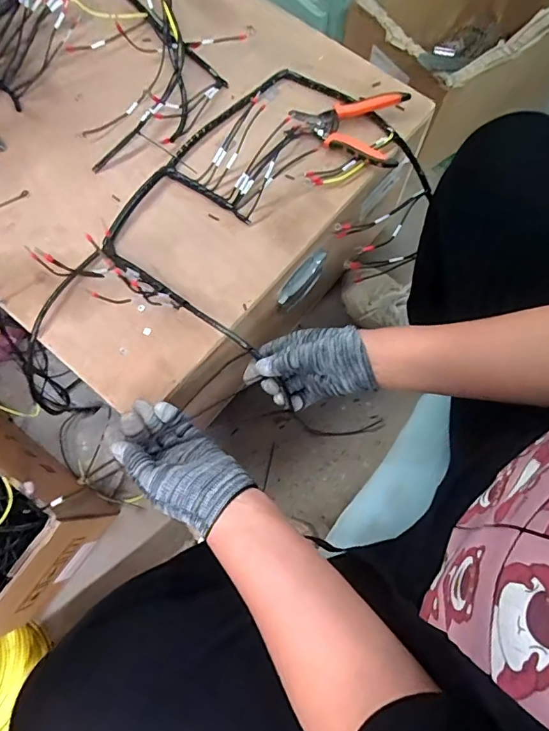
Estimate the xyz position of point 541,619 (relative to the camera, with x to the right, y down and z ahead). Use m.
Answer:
(0.107, 0.102, 0.191)

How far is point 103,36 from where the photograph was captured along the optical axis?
2.304 feet

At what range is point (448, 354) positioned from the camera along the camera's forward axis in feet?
1.372

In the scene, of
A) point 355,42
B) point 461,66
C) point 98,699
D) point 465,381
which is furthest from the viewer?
point 355,42

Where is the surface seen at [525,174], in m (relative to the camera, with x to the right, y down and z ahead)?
(0.245, -0.186, 0.464)

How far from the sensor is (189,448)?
1.528ft

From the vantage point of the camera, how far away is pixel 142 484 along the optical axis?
16.23 inches

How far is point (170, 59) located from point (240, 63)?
0.100 m

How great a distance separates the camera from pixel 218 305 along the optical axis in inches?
22.99

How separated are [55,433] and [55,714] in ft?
1.937

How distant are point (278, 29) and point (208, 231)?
1.103ft

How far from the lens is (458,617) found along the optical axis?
0.251 metres

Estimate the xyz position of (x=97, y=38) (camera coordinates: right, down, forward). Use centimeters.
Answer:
(-26.2, -48.4, 70.5)

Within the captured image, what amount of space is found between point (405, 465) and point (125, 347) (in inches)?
14.45

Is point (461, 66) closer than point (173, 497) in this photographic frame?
No

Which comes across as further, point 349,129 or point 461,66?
point 461,66

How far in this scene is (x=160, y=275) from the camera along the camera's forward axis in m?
0.599

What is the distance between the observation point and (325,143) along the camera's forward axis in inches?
25.23

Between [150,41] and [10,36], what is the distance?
0.641 ft

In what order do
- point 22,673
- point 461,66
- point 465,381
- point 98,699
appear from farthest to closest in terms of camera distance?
point 461,66 > point 22,673 > point 465,381 > point 98,699

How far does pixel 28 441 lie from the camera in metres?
0.804

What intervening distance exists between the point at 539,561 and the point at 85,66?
0.816 meters

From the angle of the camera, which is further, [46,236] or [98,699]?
[46,236]
